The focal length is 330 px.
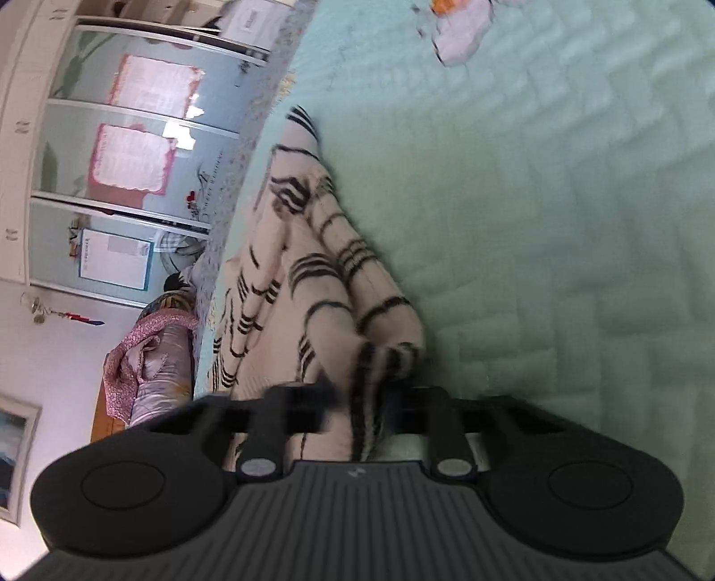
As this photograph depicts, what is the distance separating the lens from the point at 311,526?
4.4cm

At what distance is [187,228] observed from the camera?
7.181ft

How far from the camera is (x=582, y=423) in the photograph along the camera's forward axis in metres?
0.080

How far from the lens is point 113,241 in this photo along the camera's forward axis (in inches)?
77.64

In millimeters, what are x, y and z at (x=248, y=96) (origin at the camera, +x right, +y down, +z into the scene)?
(-757, -1346, 1913)

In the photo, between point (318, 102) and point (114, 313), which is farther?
point (114, 313)

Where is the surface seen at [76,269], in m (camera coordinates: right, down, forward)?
(-2.210, -0.186, 1.913)

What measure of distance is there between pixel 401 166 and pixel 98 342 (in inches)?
94.13

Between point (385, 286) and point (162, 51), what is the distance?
246.0 centimetres

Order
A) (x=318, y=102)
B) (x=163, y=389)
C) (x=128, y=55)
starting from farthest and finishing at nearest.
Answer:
(x=128, y=55) → (x=163, y=389) → (x=318, y=102)

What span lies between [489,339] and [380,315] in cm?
5.0

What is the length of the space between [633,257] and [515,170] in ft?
0.202

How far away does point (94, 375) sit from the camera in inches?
59.24

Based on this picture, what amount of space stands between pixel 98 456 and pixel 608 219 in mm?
150

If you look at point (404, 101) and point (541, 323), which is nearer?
point (541, 323)

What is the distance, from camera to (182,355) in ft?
3.973

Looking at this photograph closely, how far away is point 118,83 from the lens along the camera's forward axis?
1453 millimetres

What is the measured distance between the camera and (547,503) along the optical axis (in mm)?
44

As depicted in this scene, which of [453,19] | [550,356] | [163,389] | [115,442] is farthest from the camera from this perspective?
[163,389]

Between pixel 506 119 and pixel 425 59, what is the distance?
0.104 m

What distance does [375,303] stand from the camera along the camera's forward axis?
0.505 ft

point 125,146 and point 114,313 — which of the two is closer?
point 125,146

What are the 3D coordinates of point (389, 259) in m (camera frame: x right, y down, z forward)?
(0.016, -0.019, 0.184)
